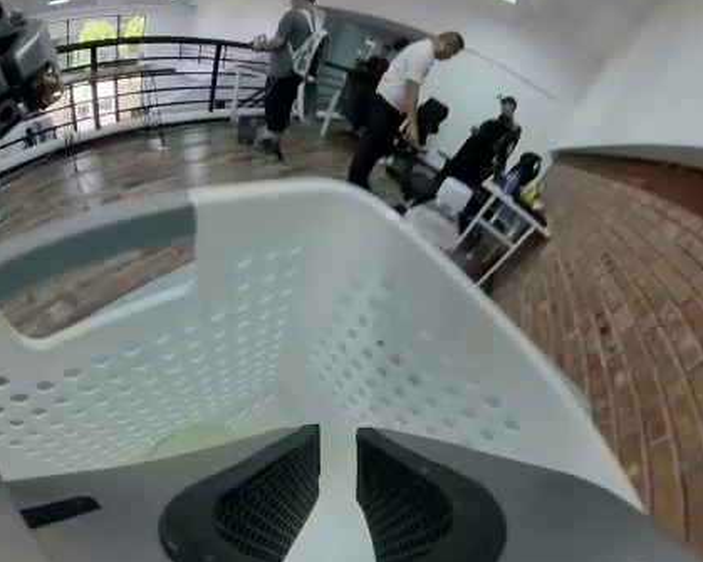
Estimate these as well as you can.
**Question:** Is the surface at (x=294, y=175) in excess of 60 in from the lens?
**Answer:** Yes

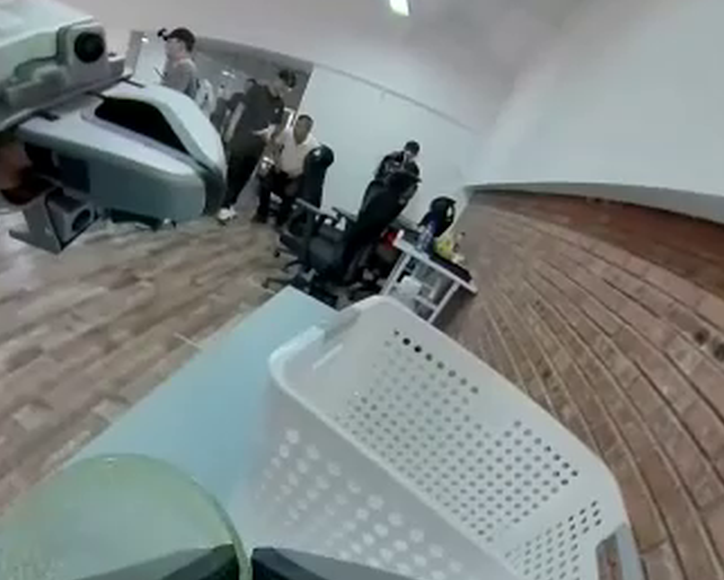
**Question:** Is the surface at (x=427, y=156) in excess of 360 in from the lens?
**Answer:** No

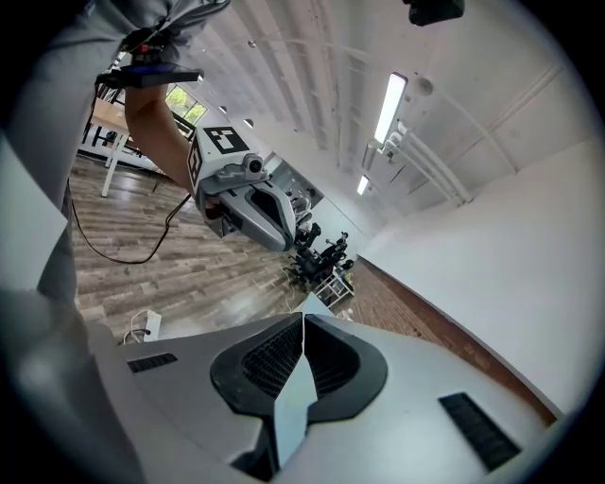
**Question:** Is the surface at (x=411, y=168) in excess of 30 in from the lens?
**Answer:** Yes

